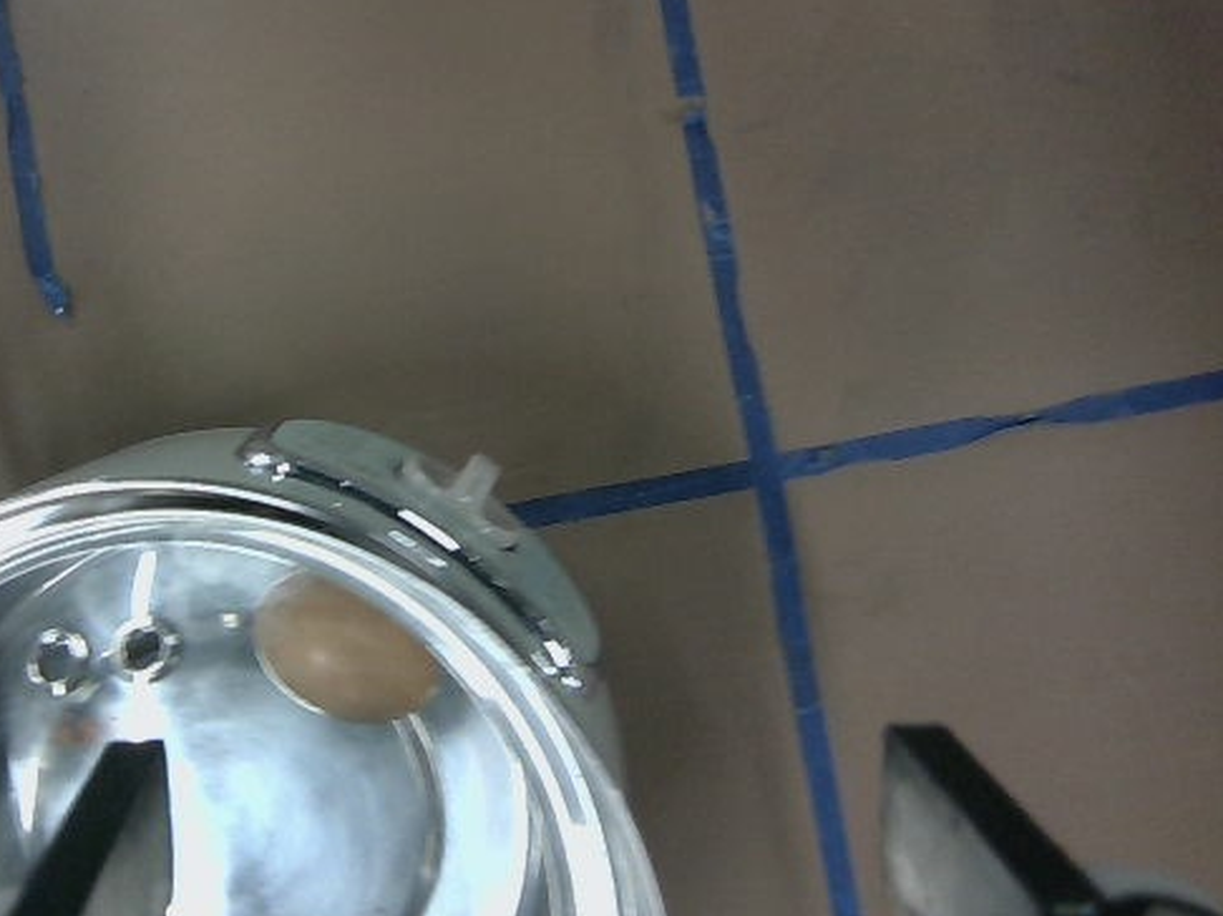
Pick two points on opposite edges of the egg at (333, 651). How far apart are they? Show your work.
Actual span ~ 5.6 cm
Edge pixels: (263, 604), (420, 709)
Span in the image = sqrt((420 - 263)**2 + (709 - 604)**2) = 189 px
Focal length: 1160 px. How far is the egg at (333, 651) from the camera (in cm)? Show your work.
Distance from the camera = focal length * actual span / span in the image = 1160 * 5.6 / 189 = 34.4 cm
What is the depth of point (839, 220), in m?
0.41
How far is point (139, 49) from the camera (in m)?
0.42
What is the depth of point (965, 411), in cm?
40.1
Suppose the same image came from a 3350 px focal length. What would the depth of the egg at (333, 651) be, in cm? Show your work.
Distance from the camera = focal length * actual span / span in the image = 3350 * 5.6 / 189 = 99.3 cm
